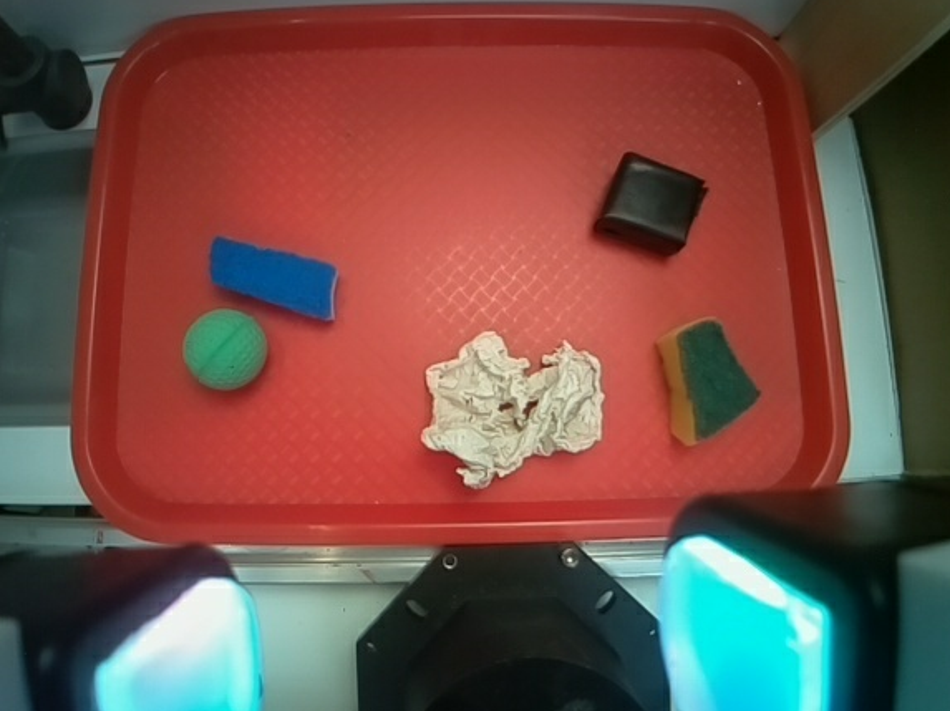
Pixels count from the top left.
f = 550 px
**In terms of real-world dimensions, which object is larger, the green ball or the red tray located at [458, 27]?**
The red tray.

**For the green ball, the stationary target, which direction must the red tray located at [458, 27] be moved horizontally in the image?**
Left.

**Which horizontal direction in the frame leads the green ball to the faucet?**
Left.

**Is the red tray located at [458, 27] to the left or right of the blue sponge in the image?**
Right.

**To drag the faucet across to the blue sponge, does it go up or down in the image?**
Down.

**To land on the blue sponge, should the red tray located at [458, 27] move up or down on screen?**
Down.

